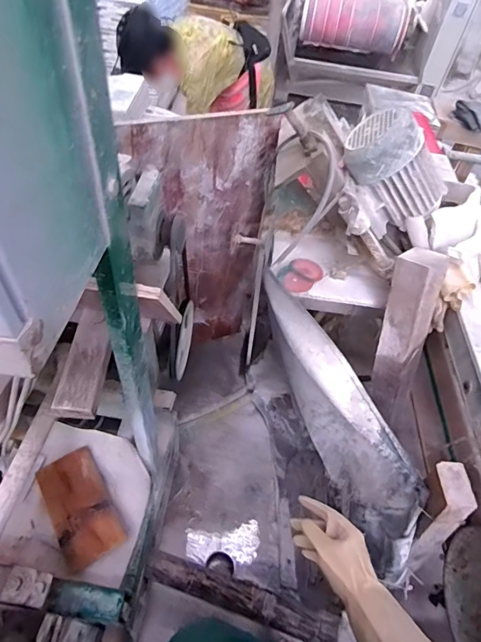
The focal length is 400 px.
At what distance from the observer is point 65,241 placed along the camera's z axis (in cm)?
31.1

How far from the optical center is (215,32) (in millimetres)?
1514

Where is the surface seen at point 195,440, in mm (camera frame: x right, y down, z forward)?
(-158, 420, 1396)

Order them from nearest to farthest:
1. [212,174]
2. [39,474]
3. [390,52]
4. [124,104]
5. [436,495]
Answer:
1. [436,495]
2. [39,474]
3. [212,174]
4. [124,104]
5. [390,52]

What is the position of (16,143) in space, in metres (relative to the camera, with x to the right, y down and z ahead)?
(-0.134, -0.106, 0.237)

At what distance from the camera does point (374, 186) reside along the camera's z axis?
32.76 inches

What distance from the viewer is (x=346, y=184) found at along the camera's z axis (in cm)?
83.6

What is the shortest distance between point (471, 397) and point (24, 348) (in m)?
0.830

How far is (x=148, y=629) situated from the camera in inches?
41.17

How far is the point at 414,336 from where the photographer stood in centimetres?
92.5

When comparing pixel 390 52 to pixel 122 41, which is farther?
pixel 390 52

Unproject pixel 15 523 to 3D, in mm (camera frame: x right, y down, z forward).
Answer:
(-477, 428, 841)

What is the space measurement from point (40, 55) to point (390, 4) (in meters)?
2.599

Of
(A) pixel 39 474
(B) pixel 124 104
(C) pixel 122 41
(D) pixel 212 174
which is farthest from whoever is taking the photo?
(C) pixel 122 41

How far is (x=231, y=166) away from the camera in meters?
1.069

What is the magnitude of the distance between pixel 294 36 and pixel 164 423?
7.957 feet

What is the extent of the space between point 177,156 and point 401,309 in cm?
65.6

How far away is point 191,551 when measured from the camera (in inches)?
46.70

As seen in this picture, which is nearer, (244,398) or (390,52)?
(244,398)

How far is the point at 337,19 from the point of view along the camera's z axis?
7.236ft

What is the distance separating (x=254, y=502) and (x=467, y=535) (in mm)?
698

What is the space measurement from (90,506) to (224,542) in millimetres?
539

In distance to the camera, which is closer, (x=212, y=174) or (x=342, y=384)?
(x=342, y=384)
